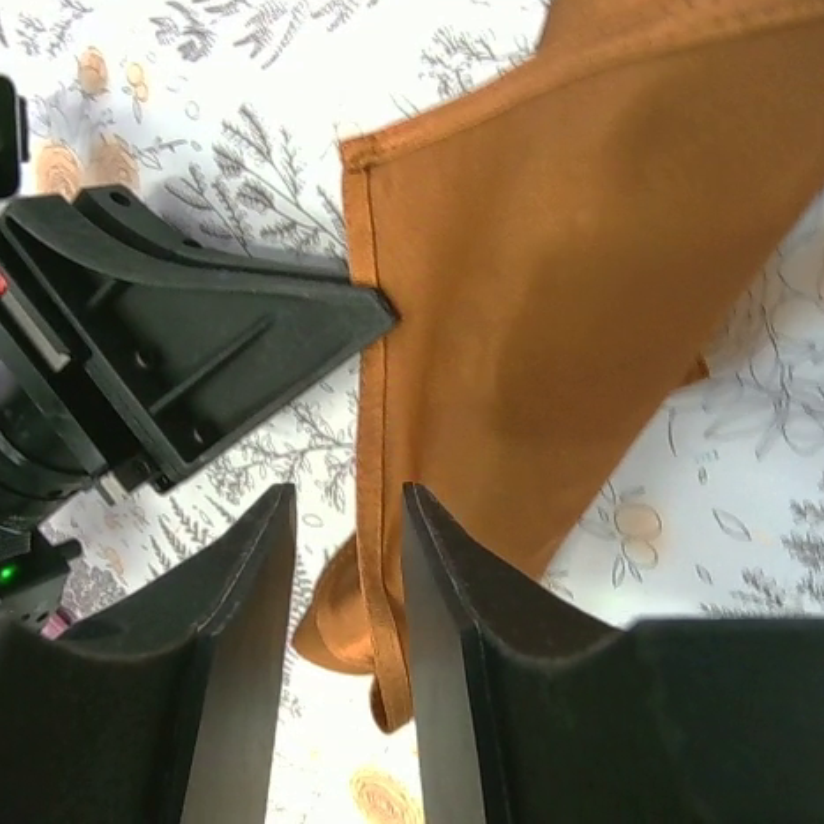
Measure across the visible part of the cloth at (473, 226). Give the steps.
Real span ≈ 10.6 cm
Edge pixels: (355, 140), (679, 376)
Span in the image = √((679 − 355)² + (376 − 140)²) = 401 px
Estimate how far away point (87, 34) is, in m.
0.264
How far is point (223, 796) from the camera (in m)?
0.072
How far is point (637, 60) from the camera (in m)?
0.141
